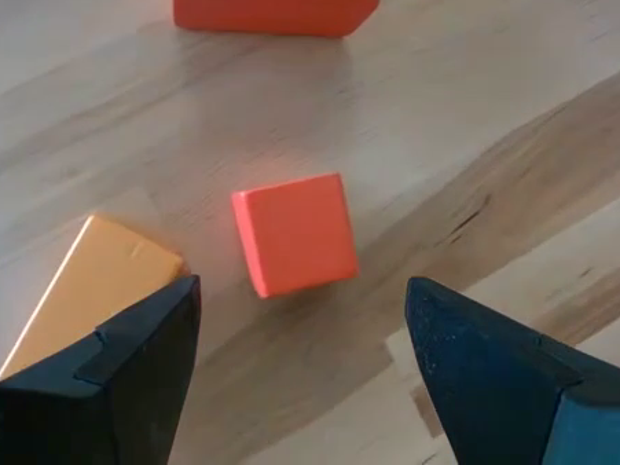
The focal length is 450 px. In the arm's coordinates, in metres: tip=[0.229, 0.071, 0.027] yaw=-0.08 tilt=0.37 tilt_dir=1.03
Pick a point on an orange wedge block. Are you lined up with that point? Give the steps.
Orange wedge block: at (117, 267)
Where the gripper would land: (299, 289)
Gap right in the picture ≈ -0.051 m
Gap up in the picture ≈ 0.005 m
Picture right, in the arm's axes = (cos(yaw), sin(yaw)) = (cos(-0.08), sin(-0.08)) = (0.997, -0.080)
Picture up, in the arm's axes = (-sin(yaw), cos(yaw)) = (0.080, 0.997)
Move = gap right × picture right + gap up × picture up = -0.051 × (0.997, -0.080) + 0.005 × (0.080, 0.997) = (-0.050, 0.009) m
Target = tip + move = (0.229, 0.071) + (-0.050, 0.009) = (0.179, 0.080) m
Length of the move = √((-0.050)² + 0.009²) = 0.051 m
Lined up (within 0.02 m)? 0.051 ≥ 0.02, so no
